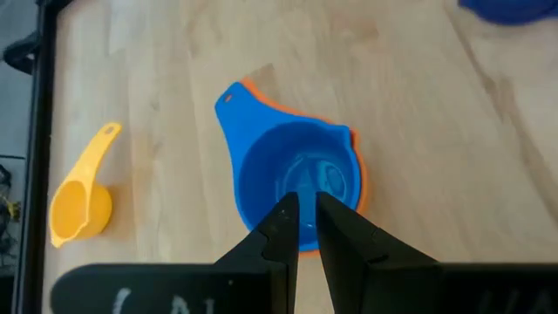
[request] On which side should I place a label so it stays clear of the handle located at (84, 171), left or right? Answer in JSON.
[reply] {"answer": "right"}
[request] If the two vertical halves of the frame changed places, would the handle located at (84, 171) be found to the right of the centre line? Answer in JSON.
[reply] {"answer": "yes"}
